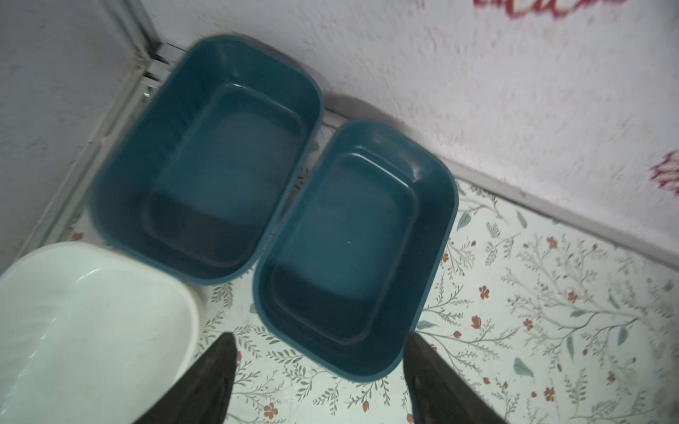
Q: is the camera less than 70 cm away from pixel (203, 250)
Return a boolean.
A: True
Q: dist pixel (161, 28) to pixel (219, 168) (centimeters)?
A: 21.6 cm.
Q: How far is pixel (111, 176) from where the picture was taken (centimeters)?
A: 22.2 cm.
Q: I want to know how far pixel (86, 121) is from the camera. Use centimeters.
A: 30.2 cm.
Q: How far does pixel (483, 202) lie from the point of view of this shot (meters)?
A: 0.346 m.
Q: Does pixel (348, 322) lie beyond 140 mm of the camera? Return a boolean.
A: True
